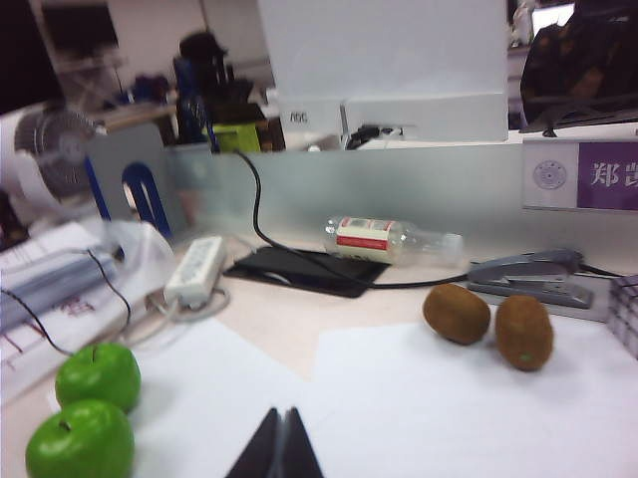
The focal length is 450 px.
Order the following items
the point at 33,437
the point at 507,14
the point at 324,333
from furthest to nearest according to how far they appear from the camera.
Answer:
the point at 507,14 → the point at 324,333 → the point at 33,437

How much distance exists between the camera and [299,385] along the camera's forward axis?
47.4 cm

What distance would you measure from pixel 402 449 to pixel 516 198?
1.164ft

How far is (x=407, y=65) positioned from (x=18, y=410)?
72.3cm

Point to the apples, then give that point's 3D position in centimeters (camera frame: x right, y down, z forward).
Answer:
(98,375), at (-22.2, 13.6, 44.7)

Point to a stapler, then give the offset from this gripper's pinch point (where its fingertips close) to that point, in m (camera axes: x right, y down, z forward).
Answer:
(528, 279), offset (0.246, 0.012, 0.433)

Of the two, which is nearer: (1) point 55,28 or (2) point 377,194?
(2) point 377,194

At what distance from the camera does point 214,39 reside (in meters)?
2.280

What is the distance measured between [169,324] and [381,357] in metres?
0.317

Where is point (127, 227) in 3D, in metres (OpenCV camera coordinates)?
(-0.346, -0.017, 0.796)

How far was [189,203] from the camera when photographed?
0.963 meters

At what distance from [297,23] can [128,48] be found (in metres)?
3.737

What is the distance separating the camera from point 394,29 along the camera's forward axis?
73.9cm

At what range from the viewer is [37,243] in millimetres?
812

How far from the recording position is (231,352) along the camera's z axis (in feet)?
1.808

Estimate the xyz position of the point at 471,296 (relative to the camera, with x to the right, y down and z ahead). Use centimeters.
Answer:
(15.5, 6.3, 48.3)

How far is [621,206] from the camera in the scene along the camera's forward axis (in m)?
0.519

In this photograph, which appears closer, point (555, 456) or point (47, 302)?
point (555, 456)

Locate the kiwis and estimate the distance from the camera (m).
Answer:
(456,313), 0.473 m

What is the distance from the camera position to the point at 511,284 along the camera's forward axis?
0.546 metres
